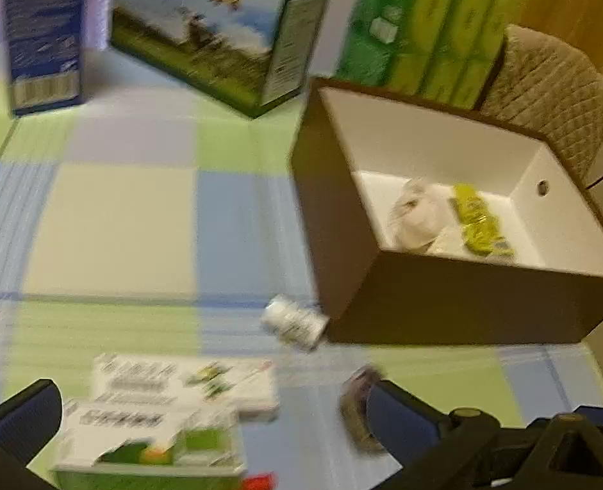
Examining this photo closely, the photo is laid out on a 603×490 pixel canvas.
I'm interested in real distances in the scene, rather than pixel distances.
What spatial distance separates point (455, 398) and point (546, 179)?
34.4 centimetres

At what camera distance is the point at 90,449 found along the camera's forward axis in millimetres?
240

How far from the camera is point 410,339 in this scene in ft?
1.356

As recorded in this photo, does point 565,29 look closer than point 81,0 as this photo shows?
No

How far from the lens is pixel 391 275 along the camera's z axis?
1.107 feet

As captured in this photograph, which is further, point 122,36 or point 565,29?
point 565,29

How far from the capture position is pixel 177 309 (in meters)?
0.377

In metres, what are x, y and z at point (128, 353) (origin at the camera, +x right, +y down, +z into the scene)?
(-0.129, 0.082, 0.337)

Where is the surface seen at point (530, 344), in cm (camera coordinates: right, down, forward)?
(25.4, 10.3, 47.3)

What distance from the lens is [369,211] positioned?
34.1 cm

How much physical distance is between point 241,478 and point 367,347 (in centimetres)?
18.3

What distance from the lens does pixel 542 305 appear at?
409 mm

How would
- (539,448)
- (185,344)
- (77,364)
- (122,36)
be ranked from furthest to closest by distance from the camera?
(122,36)
(185,344)
(77,364)
(539,448)

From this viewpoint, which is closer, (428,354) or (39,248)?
(39,248)

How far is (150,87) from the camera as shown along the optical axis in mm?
591

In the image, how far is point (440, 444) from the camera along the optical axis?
8.4 centimetres

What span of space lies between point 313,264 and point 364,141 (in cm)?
18.3

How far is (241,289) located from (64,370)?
0.543 feet

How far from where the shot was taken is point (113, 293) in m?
0.368

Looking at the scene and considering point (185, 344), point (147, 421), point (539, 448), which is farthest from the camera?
point (185, 344)

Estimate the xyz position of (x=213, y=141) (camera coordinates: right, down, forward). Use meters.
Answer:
(-0.100, -0.122, 0.544)

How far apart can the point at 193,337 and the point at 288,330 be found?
0.076 meters

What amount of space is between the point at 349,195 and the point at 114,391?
8.87 inches
